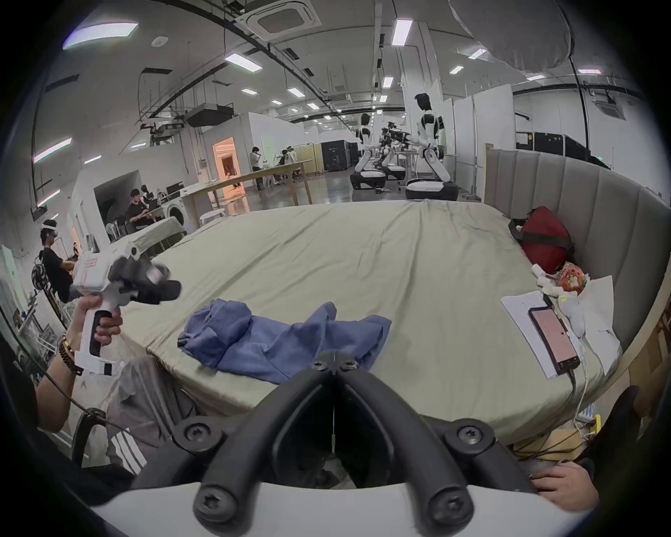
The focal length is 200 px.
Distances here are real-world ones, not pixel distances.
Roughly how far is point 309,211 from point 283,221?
19.0 cm

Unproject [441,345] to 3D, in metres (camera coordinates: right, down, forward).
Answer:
(0.176, 0.129, 0.284)

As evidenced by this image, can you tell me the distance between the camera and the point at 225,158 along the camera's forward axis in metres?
6.08

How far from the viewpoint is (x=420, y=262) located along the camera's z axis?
0.50 meters

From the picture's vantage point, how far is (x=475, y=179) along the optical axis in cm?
252.9

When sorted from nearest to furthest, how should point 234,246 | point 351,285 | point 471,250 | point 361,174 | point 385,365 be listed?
point 385,365 → point 351,285 → point 471,250 → point 234,246 → point 361,174

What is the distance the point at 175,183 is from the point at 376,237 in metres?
8.16

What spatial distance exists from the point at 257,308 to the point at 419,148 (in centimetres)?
267.3

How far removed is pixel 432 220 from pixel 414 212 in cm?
13.6

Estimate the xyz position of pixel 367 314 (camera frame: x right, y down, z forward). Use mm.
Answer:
(62, 89, 373)

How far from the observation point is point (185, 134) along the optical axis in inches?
192.50

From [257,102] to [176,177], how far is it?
416.7 cm

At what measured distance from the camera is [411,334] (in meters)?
0.32

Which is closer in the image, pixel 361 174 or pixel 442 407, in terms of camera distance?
pixel 442 407

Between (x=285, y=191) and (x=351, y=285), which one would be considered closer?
(x=351, y=285)

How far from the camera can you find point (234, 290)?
0.49m

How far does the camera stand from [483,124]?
1830 mm

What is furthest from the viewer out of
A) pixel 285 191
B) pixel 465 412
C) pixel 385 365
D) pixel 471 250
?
pixel 285 191

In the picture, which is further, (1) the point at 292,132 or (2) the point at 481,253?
(1) the point at 292,132

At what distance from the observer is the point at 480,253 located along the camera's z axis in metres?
0.50

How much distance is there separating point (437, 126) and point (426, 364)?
261.0 cm

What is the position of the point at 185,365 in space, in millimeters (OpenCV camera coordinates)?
(-298, 192, 290)

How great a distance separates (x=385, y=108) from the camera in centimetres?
569.9
